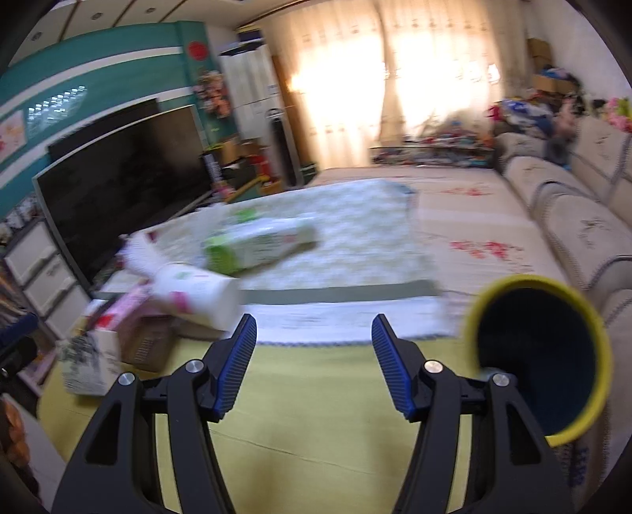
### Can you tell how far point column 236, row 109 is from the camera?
From the lens, point column 236, row 109 is about 2.14 m away.

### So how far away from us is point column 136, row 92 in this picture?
The estimated depth of point column 136, row 92 from the camera is 1.26 m.

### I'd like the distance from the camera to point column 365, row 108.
Relative to the camera, point column 365, row 108 sits at a depth of 2.27 m.

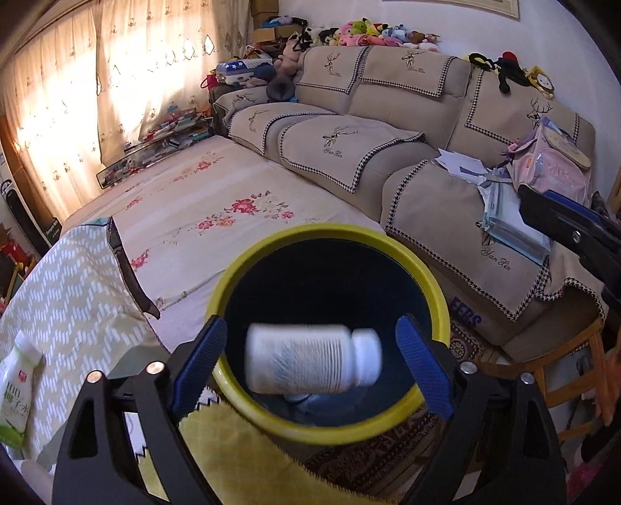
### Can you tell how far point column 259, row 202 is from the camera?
From the lens, point column 259, row 202 is about 1.15 m away.

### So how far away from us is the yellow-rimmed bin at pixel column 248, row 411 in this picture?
The estimated depth of the yellow-rimmed bin at pixel column 248, row 411 from the camera is 0.15 m.

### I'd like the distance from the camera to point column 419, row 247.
Relative to the camera, point column 419, row 247 sits at a depth of 0.79 m.

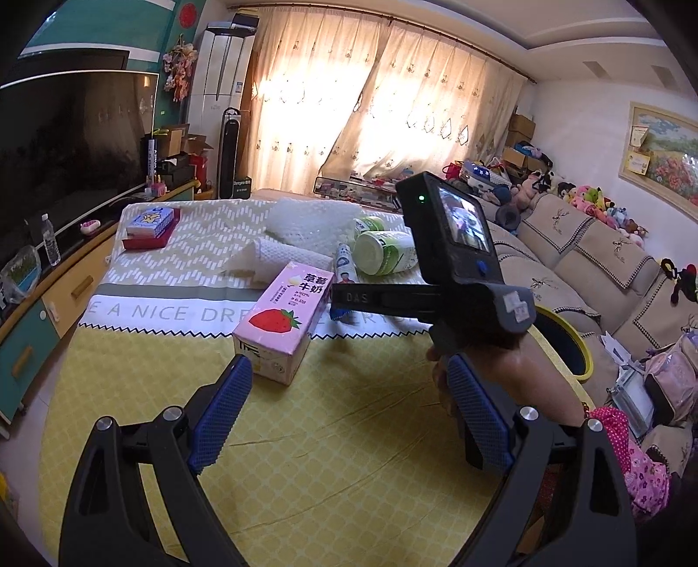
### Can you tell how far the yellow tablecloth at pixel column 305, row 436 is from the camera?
From the lens, the yellow tablecloth at pixel column 305, row 436 is about 0.16 m away.

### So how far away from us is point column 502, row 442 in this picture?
The estimated depth of point column 502, row 442 from the camera is 0.06 m.

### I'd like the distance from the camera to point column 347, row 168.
Relative to the camera, point column 347, row 168 sits at a depth of 2.72 m.

